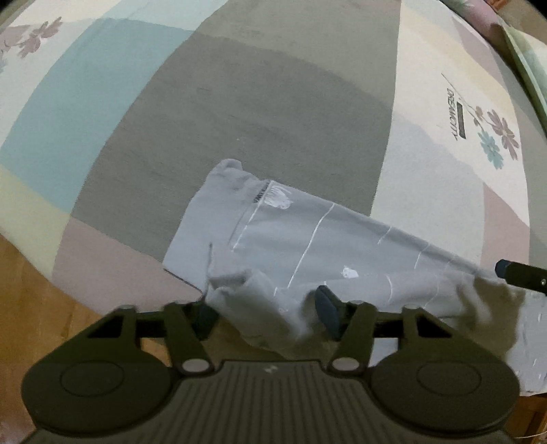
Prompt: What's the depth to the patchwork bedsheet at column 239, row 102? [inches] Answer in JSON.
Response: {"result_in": 7.8}

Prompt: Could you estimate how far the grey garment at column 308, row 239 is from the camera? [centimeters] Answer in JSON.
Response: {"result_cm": 17.9}

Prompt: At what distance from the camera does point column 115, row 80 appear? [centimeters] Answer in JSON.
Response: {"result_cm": 18.4}

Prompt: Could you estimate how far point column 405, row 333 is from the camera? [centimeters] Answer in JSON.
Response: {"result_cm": 6.8}

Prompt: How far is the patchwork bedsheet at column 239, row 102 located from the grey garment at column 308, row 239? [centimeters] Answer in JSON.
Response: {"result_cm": 12.7}

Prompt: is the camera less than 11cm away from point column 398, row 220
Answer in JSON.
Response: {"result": false}

